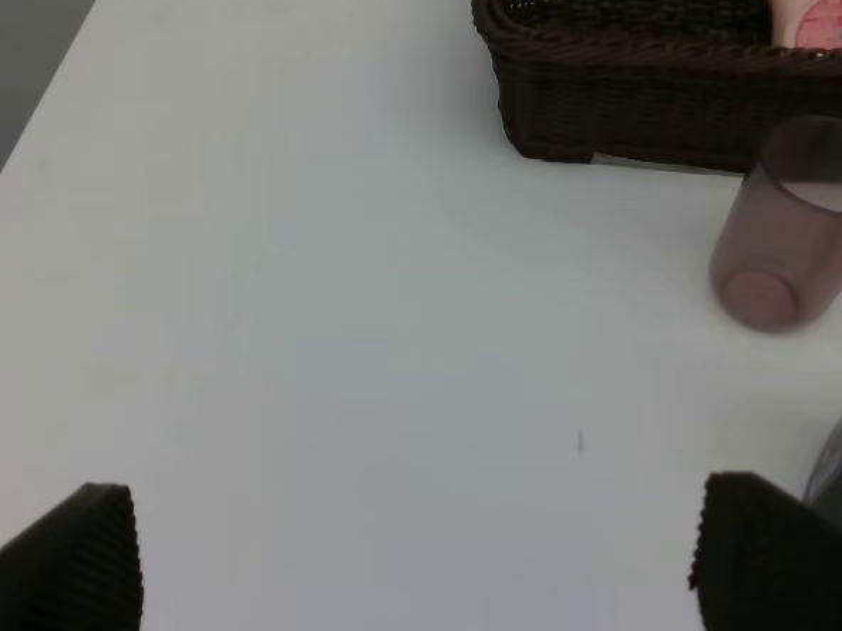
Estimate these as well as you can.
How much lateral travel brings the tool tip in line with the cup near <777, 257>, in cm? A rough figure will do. 18 centimeters to the right, approximately.
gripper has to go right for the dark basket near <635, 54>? Yep
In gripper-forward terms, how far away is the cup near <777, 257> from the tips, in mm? It's 288 millimeters.
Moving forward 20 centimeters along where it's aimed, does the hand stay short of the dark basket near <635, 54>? Yep
